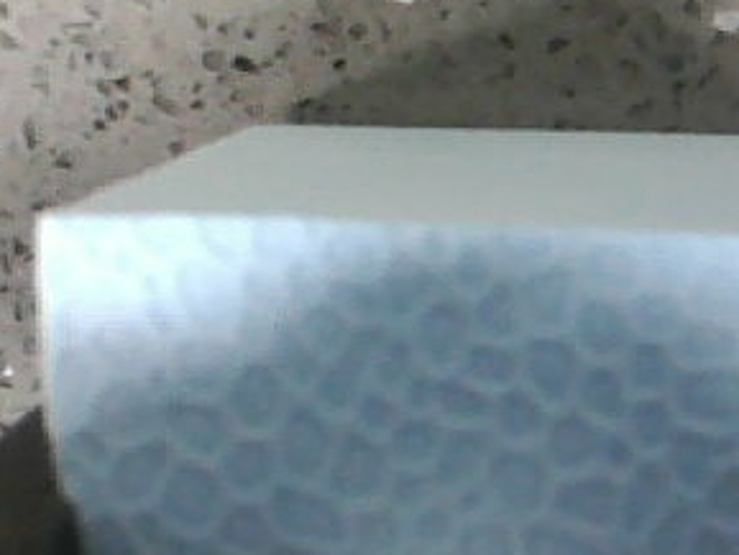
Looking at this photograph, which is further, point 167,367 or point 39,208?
point 39,208

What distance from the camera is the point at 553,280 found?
0.08 meters

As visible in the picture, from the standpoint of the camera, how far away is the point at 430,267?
0.08 meters

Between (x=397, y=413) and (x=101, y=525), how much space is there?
2.1 cm

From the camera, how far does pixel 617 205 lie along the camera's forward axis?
89 mm

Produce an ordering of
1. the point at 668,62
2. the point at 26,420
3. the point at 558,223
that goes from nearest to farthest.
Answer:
the point at 558,223, the point at 26,420, the point at 668,62

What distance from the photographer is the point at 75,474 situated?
0.09m

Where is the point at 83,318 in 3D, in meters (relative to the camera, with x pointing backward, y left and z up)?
(-0.086, 0.019, -0.002)

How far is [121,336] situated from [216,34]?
65 mm

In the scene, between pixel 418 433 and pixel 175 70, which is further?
pixel 175 70

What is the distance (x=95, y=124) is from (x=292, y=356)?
0.236 ft

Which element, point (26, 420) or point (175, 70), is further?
point (175, 70)

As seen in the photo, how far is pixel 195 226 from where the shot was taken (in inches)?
3.27

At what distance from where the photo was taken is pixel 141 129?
146 millimetres

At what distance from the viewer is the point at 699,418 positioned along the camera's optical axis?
0.08m

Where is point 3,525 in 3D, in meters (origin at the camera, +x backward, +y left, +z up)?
(-0.086, 0.023, -0.015)

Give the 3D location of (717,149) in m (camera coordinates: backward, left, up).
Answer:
(-0.125, -0.035, 0.013)

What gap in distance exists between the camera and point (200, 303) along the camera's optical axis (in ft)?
0.28

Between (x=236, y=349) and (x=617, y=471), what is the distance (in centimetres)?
2.6

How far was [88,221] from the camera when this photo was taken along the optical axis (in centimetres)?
8.4

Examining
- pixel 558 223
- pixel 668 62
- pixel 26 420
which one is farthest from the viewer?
pixel 668 62

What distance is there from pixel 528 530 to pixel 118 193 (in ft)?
0.12
